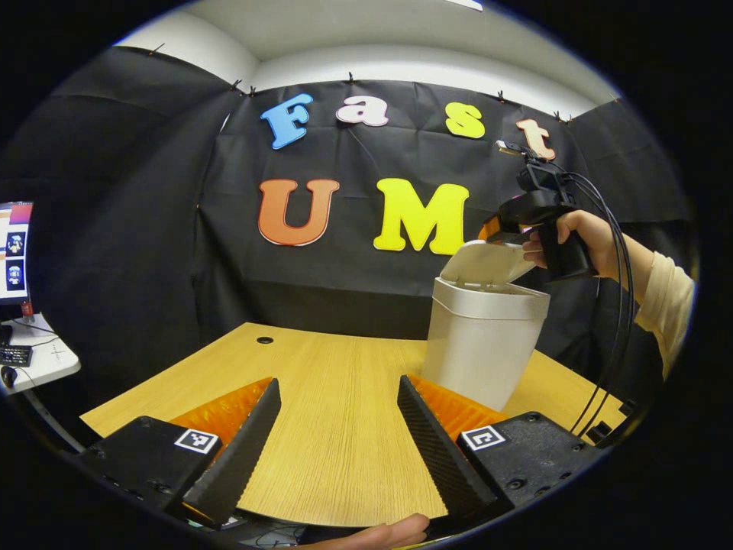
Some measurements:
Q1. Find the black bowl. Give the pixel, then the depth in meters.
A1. can't see any black bowl

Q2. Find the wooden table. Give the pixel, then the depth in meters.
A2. (321,397), 0.43 m

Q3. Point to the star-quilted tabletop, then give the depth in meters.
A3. not in view

